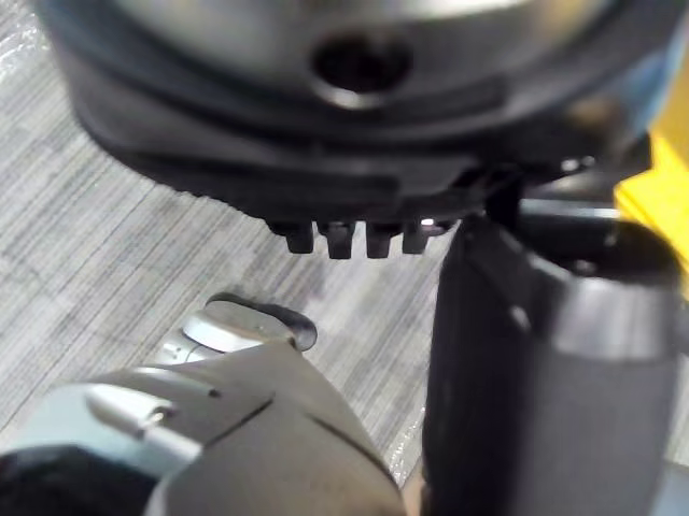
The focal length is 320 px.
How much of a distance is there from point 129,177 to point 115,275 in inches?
6.65

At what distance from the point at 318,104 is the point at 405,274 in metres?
0.60

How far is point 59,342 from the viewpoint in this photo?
0.54 m

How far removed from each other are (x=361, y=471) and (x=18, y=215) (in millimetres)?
709

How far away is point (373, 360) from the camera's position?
2.088ft

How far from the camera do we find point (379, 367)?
0.64m

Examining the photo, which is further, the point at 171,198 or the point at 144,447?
the point at 171,198

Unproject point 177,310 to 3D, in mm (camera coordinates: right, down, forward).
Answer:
(-321, 61, 566)

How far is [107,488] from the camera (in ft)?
0.20

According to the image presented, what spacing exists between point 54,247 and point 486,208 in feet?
2.32

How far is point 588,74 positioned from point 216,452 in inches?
4.02

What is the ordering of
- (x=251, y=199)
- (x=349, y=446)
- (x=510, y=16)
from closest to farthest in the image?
(x=510, y=16)
(x=251, y=199)
(x=349, y=446)

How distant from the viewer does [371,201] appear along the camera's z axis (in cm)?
6.8

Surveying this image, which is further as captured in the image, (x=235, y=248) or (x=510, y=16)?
(x=235, y=248)

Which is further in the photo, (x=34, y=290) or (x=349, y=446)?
(x=34, y=290)

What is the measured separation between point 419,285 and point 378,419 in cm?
28.2

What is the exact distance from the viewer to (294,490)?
0.08 m

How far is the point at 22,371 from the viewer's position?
0.52 meters

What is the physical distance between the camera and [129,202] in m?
0.55

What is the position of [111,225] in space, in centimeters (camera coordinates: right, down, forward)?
(-42.0, -8.5, 54.3)

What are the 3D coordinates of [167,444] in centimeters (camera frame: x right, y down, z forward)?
(-4.4, 3.9, 7.4)

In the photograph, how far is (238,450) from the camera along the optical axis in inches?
3.25

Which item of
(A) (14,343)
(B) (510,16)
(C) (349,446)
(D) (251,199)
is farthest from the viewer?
(A) (14,343)
